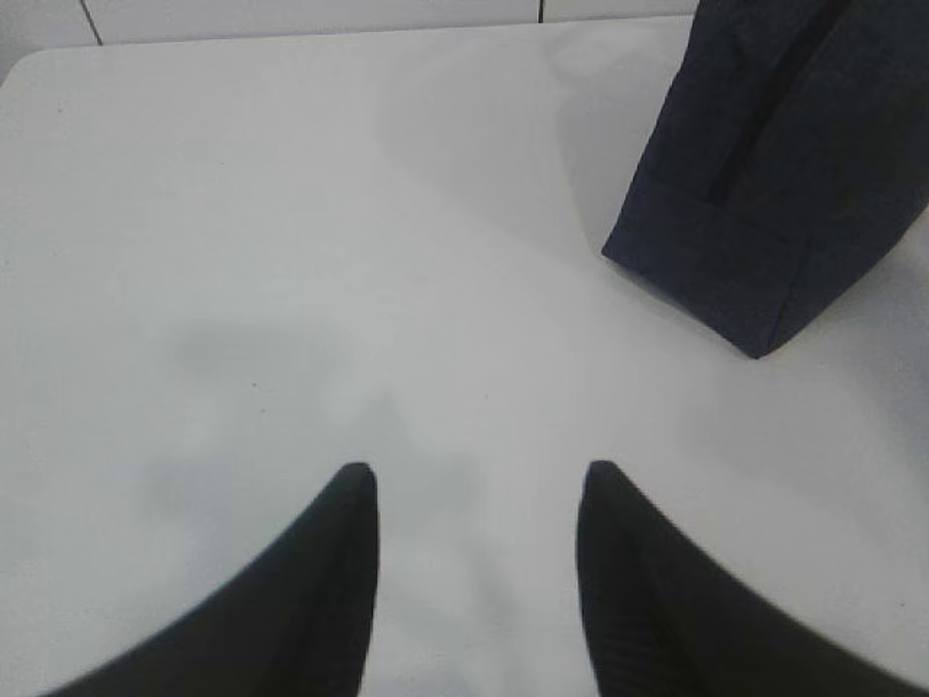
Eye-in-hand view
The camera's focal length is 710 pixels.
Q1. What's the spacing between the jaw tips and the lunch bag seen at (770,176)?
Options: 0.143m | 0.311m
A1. 0.311m

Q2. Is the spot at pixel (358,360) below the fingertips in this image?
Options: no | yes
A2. no

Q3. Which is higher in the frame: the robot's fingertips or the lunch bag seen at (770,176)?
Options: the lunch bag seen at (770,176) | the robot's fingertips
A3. the lunch bag seen at (770,176)

